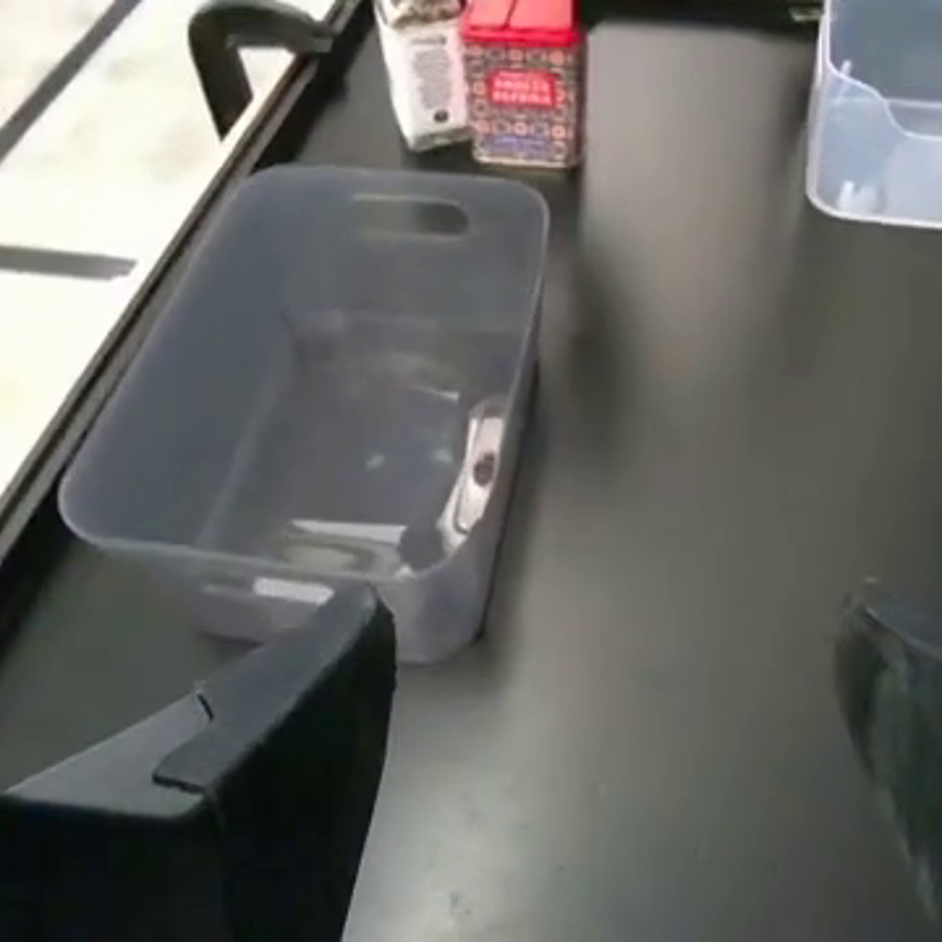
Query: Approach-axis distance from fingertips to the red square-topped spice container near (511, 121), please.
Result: about 17.4 inches
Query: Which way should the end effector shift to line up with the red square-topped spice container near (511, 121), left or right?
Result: left
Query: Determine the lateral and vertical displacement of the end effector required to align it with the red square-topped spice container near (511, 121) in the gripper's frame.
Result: 1.0 inches to the left and 3.3 inches up
